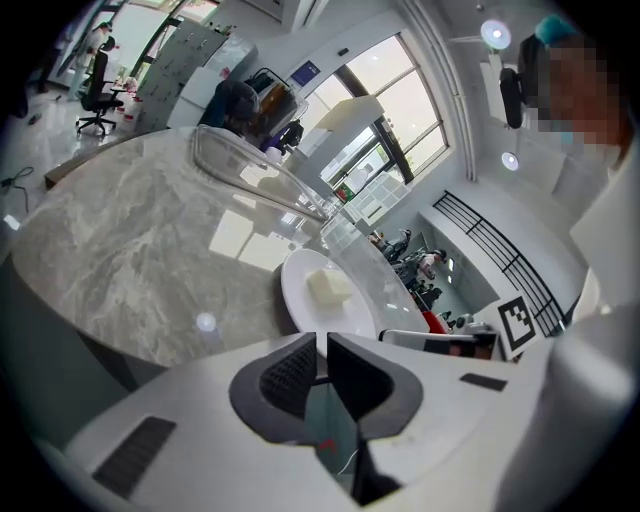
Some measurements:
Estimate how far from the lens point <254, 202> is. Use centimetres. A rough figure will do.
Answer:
The depth is 20cm.
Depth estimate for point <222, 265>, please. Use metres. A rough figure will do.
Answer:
It's 0.11m away.
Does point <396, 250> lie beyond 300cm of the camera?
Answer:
yes
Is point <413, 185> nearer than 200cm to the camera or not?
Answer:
no
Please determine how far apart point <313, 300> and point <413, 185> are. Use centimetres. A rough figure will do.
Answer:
I get 483cm.
